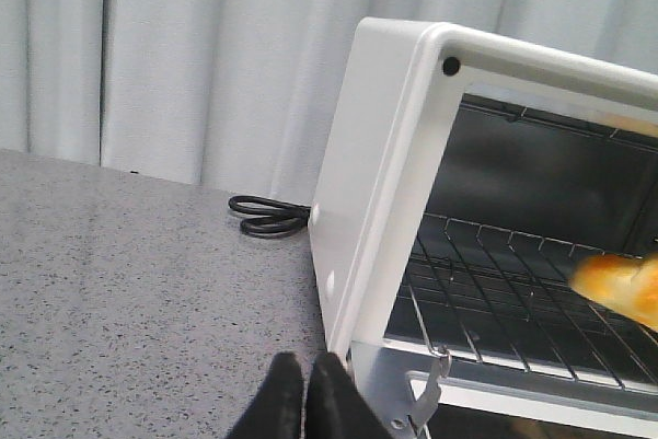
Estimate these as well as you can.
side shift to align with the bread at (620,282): right by 17.4 cm
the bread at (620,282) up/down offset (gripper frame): down by 5.6 cm
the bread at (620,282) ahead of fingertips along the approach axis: 17.2 cm
